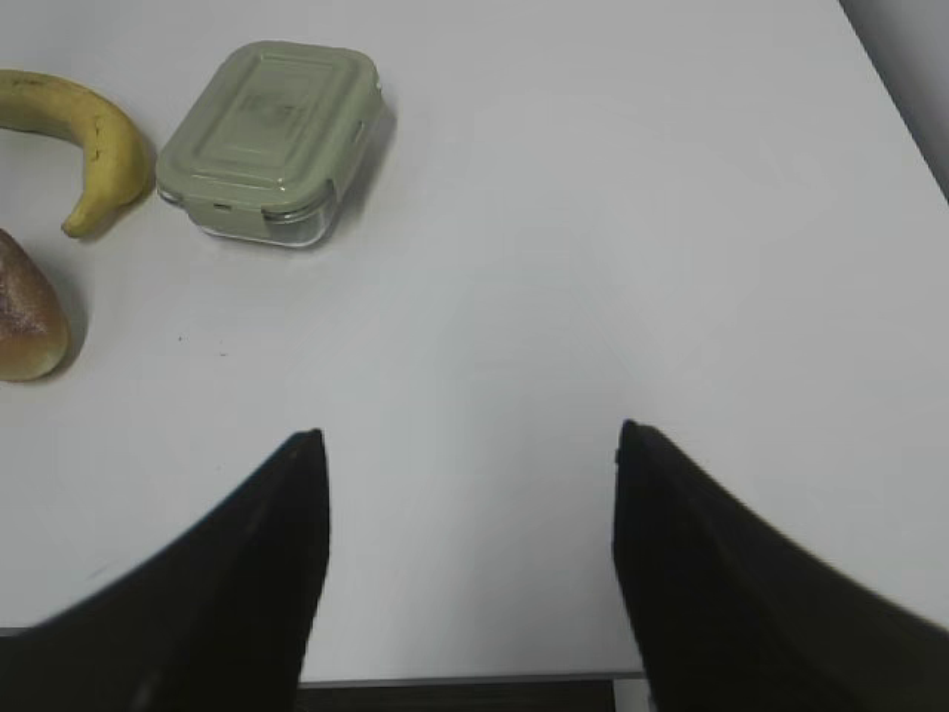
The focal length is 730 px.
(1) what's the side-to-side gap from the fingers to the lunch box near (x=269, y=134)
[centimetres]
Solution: 10.6 cm left
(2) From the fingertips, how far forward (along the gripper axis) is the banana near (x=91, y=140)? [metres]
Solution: ~0.351 m
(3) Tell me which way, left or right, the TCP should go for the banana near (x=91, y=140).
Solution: left
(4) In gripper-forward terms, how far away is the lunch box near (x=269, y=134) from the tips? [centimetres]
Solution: ~31.7 cm
